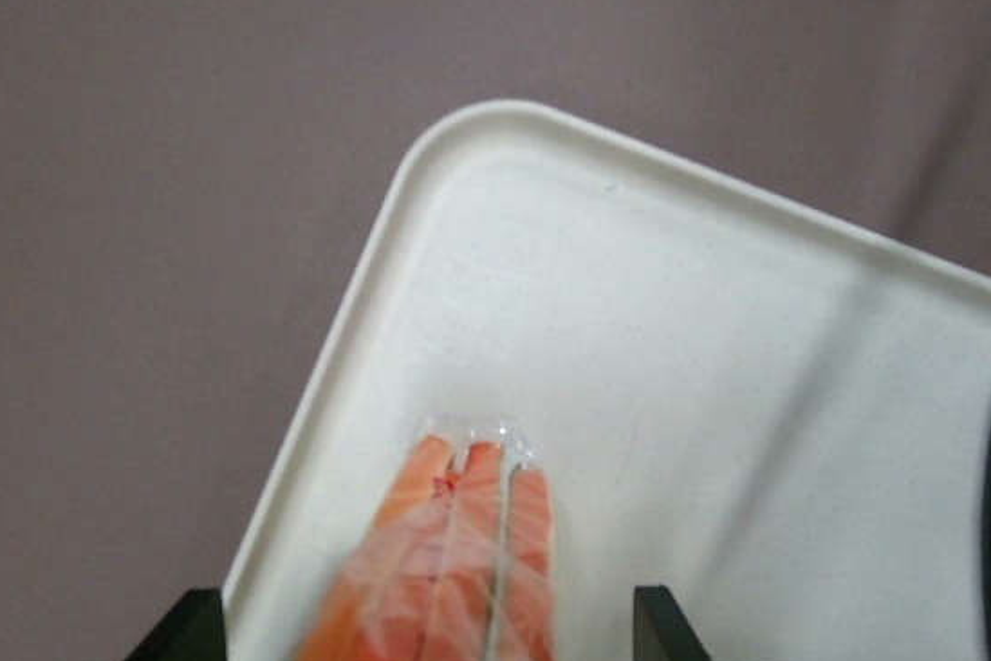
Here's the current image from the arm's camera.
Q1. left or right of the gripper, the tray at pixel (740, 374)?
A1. right

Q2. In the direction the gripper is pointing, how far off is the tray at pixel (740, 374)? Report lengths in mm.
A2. 53

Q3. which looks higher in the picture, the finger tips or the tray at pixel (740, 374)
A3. the tray at pixel (740, 374)

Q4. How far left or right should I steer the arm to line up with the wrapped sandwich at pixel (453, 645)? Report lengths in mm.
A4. 4 to the right

